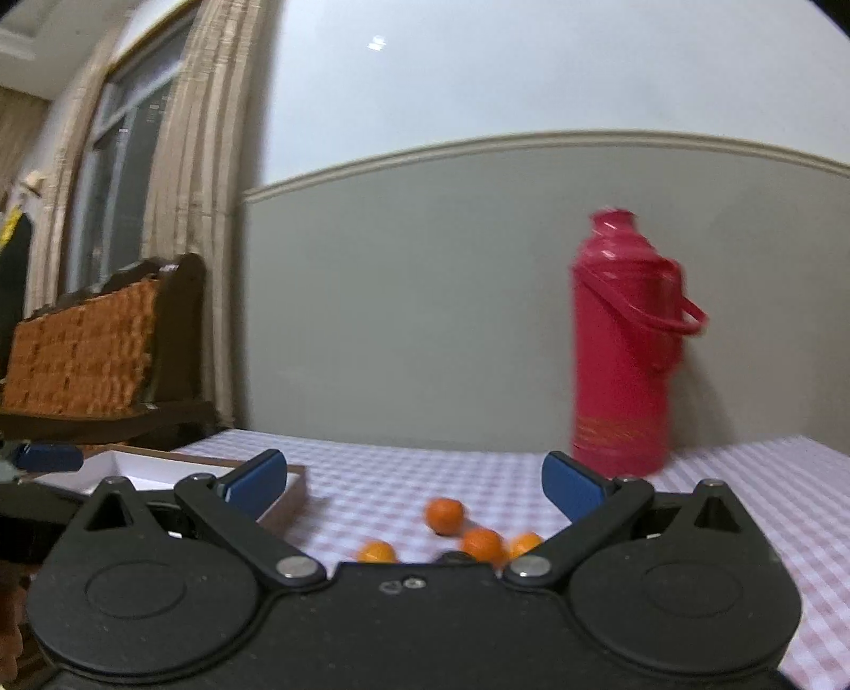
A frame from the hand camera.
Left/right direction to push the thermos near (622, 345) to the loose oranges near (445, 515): left.
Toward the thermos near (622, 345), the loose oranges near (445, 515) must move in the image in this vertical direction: up.
